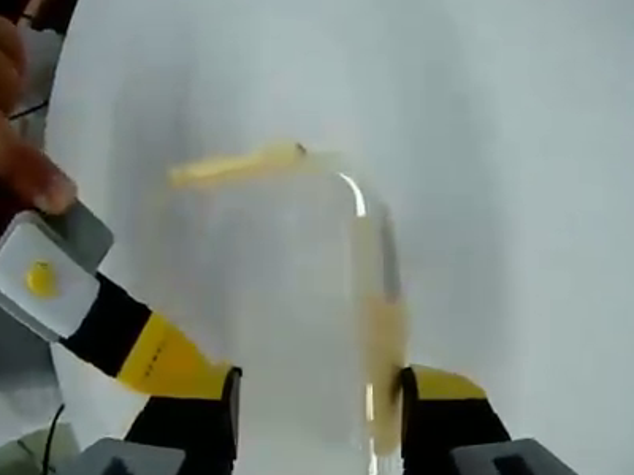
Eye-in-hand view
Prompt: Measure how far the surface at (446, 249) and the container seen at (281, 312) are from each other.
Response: 103 mm

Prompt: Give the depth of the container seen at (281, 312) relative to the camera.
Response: 198 mm

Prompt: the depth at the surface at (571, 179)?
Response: 155 mm

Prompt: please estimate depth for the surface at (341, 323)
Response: 189 mm

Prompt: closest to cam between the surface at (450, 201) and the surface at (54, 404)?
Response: The surface at (450, 201)

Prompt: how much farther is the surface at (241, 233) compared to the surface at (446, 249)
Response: 31 mm

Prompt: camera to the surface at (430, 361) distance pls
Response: 175 mm

